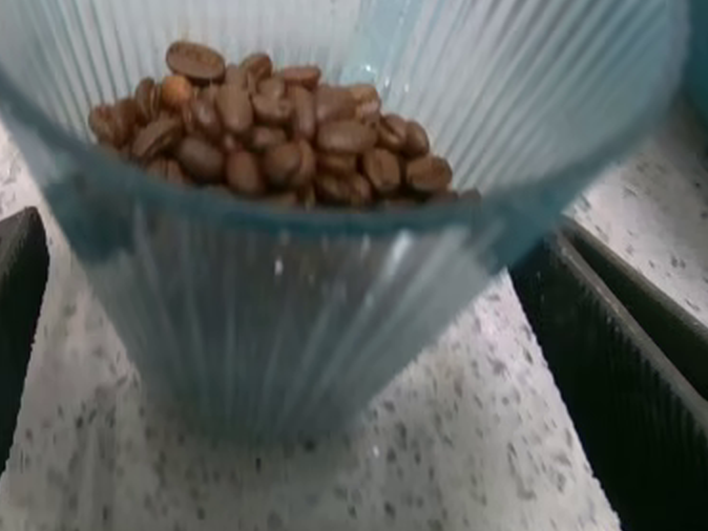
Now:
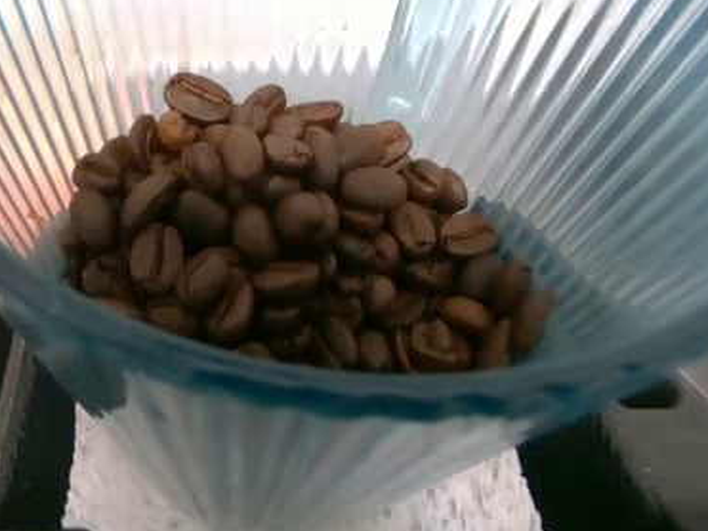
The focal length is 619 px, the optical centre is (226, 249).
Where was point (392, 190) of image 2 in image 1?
moved
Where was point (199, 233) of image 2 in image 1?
moved
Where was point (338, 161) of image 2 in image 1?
moved
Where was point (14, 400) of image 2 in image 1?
on the gripper
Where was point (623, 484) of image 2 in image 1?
on the gripper
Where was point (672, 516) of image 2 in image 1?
on the gripper
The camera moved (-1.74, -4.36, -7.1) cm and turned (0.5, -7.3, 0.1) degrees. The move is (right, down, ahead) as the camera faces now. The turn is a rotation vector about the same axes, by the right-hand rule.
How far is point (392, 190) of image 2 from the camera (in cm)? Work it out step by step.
In image 1: it moved, so can't triangulate
Estimated depth ≈ 10.1 cm
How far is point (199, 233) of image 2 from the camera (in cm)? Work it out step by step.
In image 1: it moved, so can't triangulate
Estimated depth ≈ 10.4 cm
